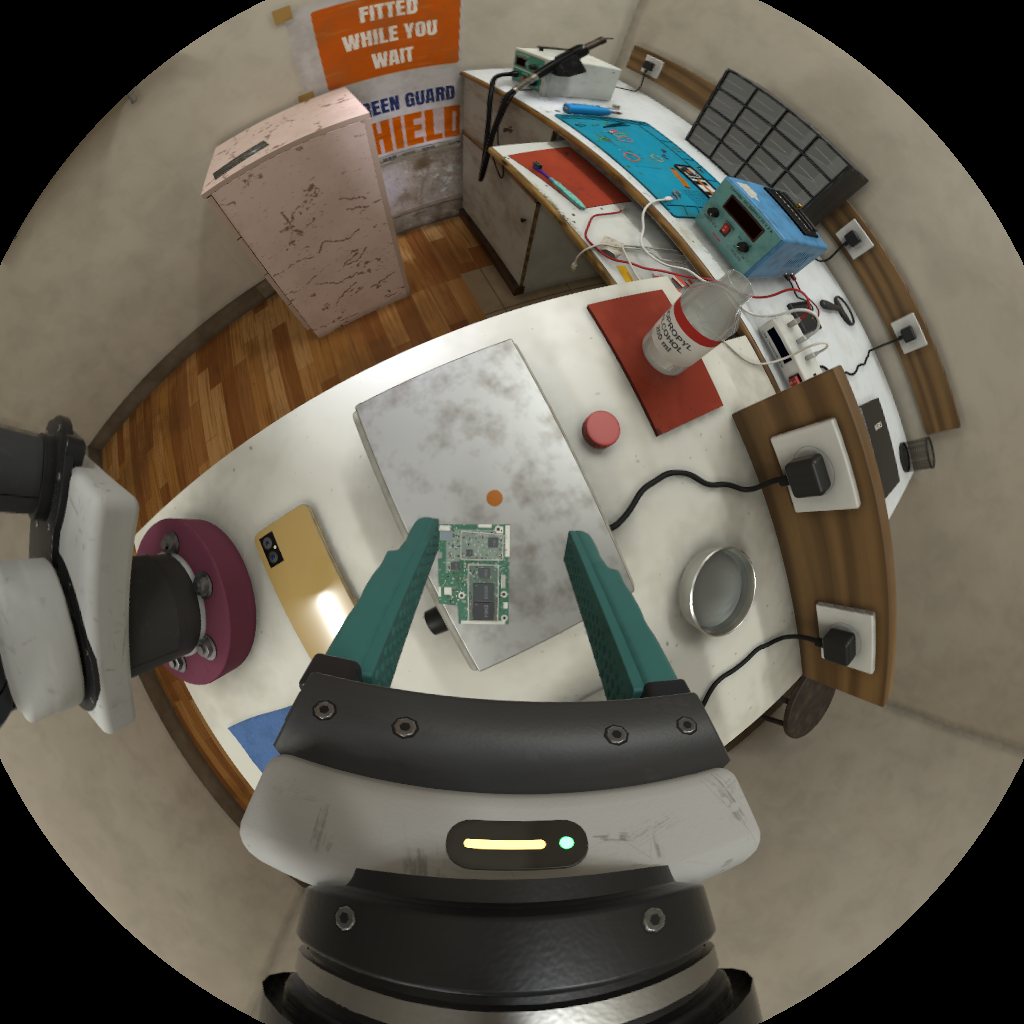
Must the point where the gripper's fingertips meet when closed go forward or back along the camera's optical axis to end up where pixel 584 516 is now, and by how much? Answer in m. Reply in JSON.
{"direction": "forward", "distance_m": 0.044}

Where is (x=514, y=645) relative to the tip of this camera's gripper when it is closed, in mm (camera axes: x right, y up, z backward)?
(6, -70, -36)

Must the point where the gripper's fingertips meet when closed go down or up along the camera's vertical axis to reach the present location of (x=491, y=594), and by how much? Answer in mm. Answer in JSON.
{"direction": "down", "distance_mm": 36}

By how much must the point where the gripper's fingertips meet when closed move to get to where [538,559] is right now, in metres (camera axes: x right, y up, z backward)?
(0.021, -0.015, -0.040)

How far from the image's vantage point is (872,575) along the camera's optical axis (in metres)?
0.19

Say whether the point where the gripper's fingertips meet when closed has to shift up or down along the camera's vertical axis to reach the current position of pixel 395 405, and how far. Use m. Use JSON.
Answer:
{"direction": "up", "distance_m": 0.082}

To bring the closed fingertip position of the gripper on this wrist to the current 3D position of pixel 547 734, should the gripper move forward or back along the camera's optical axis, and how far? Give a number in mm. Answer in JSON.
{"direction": "back", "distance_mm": 117}

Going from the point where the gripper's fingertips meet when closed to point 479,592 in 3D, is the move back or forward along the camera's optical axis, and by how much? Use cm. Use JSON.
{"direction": "forward", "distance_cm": 3.3}

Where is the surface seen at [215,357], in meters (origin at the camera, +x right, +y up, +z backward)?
(-1.332, 0.694, -1.017)

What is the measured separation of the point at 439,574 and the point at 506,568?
0.133ft

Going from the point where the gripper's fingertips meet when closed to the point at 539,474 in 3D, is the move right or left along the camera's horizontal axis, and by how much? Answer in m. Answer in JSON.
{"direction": "right", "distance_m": 0.021}

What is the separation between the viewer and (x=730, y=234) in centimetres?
36.3

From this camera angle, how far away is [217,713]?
0.809ft

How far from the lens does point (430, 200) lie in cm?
100.4

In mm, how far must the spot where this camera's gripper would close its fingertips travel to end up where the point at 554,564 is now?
54

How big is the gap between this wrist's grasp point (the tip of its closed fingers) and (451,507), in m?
0.05

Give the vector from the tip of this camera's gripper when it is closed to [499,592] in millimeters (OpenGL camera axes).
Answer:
(-3, -35, -35)

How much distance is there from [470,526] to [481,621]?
0.06m

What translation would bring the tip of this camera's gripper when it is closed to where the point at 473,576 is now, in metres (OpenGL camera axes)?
(-0.019, -0.025, -0.034)

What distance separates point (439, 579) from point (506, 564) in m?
0.04
